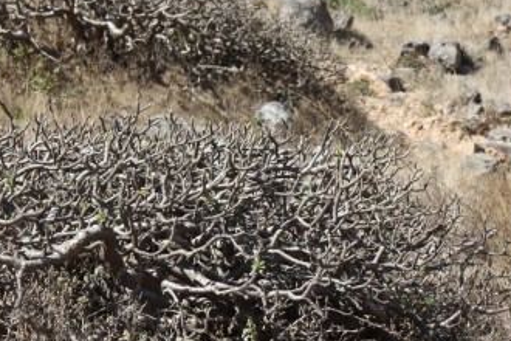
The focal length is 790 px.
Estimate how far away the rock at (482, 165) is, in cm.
699.2
